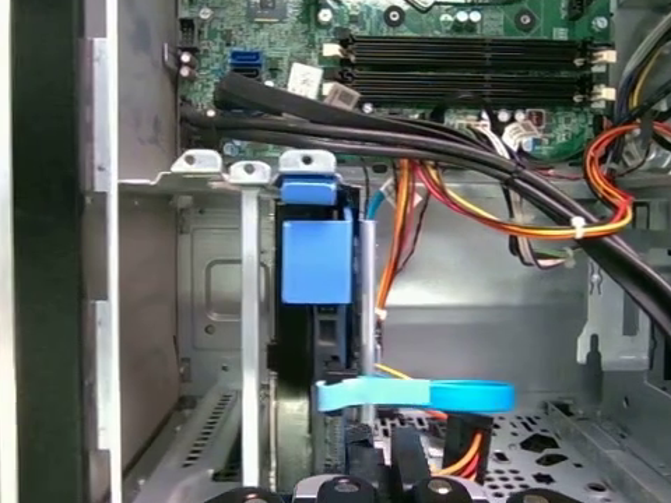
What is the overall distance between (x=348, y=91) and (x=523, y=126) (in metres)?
0.105

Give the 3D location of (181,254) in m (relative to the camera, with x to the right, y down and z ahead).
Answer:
(-0.090, 0.002, 0.324)

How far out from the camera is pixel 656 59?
12.25 inches

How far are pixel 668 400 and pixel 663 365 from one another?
0.074 metres

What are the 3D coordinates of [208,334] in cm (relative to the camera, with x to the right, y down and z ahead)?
(-7.4, 4.9, 32.8)

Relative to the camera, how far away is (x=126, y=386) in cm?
23.3

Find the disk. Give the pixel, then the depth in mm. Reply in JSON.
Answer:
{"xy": [319, 264], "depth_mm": 173}

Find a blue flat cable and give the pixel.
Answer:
[414,394]

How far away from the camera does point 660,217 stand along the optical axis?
266mm

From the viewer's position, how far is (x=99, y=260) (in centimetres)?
16.4

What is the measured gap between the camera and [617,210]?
242 mm

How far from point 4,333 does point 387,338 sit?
226mm

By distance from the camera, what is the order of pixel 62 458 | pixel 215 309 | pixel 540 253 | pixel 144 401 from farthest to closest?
pixel 215 309, pixel 540 253, pixel 144 401, pixel 62 458

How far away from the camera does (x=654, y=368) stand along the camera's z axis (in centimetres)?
32.3

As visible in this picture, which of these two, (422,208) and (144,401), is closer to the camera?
(144,401)

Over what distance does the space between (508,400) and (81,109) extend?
15.8cm

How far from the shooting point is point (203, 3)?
0.302m

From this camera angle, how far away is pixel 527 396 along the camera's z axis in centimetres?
33.5
